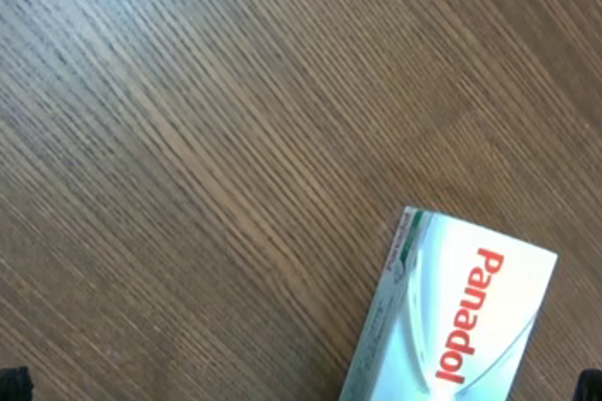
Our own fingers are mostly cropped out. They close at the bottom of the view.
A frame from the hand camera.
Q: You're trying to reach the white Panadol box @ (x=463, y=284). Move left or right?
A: right
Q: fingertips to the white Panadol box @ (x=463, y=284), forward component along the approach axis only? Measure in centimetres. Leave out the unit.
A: 8.7
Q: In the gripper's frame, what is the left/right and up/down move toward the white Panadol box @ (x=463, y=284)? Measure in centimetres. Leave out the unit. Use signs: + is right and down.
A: [5.4, 3.7]
